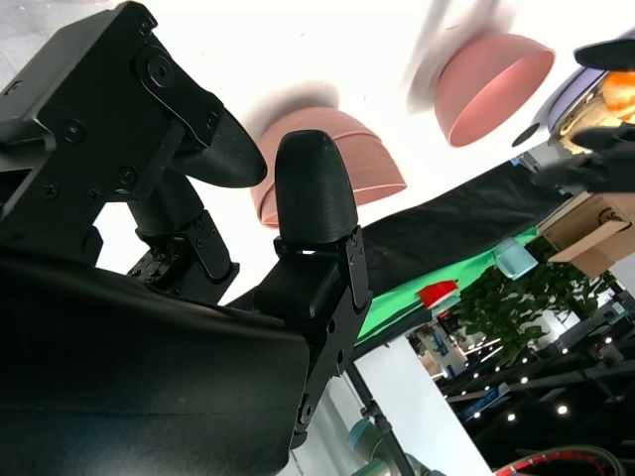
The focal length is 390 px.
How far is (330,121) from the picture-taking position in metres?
0.305

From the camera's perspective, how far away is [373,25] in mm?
283

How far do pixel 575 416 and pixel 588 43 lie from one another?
537.1 cm

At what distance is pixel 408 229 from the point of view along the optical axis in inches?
35.65

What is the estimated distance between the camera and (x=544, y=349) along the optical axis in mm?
5101

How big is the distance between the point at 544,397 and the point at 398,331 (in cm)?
481.7

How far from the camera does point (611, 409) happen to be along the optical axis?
4.332 meters

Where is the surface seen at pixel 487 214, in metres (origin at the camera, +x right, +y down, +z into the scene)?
(0.412, -0.065, 0.961)

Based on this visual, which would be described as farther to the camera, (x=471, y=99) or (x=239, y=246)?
(x=239, y=246)

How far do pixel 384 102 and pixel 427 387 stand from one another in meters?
1.821

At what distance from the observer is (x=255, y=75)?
0.262 m

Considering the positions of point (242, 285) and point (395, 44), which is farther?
point (242, 285)

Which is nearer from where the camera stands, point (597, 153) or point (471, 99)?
point (597, 153)

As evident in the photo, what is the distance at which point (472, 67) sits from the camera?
1.127 feet

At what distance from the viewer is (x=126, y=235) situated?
324 millimetres

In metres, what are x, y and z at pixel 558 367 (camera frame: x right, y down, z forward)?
(3.102, 1.651, 5.047)

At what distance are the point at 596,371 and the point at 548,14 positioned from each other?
5.401 m

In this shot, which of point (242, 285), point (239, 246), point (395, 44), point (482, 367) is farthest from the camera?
point (482, 367)

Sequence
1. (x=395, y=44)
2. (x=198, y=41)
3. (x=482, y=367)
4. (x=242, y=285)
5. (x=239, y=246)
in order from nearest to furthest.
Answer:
(x=198, y=41) → (x=395, y=44) → (x=239, y=246) → (x=242, y=285) → (x=482, y=367)

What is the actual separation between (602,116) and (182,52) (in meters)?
0.662

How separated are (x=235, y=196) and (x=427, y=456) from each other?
1841 mm

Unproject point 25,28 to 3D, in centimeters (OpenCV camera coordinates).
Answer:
(-13.2, -9.5, 17.3)

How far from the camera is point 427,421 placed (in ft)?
6.061
